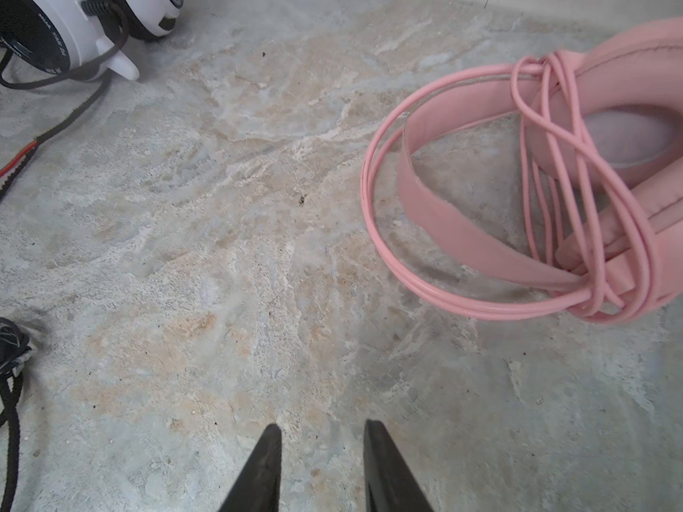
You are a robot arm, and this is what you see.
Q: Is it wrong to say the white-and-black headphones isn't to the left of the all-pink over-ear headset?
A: Yes
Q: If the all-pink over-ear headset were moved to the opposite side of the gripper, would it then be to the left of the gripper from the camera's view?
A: Yes
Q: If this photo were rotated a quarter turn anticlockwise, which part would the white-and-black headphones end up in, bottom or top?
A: Bottom
